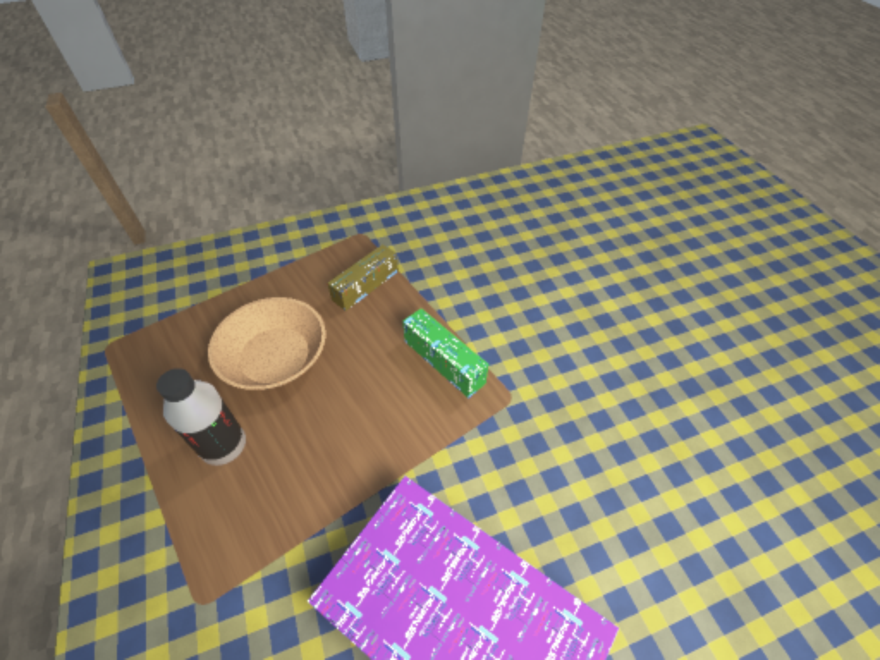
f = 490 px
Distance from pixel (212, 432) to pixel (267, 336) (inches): 7.3
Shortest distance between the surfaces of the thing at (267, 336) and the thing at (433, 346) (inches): 3.9
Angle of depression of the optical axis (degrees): 52
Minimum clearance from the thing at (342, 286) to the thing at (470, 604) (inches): 11.0
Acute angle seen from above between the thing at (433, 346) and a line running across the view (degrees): 47
